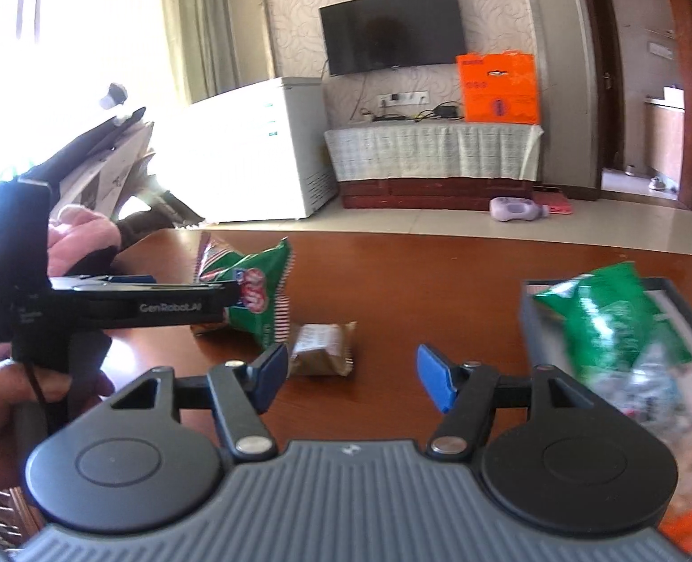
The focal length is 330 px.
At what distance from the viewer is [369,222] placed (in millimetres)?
1826

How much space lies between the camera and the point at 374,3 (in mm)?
1574

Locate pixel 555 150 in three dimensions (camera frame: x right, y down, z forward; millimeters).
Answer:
(1325, -817, 1685)

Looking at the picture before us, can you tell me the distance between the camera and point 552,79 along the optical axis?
1456mm

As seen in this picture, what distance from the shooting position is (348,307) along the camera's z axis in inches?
13.67

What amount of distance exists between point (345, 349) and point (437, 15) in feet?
7.08

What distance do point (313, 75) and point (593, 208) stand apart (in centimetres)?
212.3

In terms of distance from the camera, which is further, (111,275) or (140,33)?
(140,33)

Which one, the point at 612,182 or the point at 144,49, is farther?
the point at 612,182

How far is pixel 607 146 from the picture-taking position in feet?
7.88

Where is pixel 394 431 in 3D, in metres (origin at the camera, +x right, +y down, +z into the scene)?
(0.033, 0.103, 0.211)

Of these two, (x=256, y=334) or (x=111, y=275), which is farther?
(x=111, y=275)

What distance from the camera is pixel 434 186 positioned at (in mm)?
1798

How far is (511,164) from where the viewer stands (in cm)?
153.0

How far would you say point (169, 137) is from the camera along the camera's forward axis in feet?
6.36

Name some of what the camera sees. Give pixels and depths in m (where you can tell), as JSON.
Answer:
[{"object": "grey box", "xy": [671, 291]}, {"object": "small brown wrapped snack", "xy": [323, 349], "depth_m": 0.251}]

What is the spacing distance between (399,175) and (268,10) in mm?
1725

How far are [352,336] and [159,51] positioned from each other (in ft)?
8.13
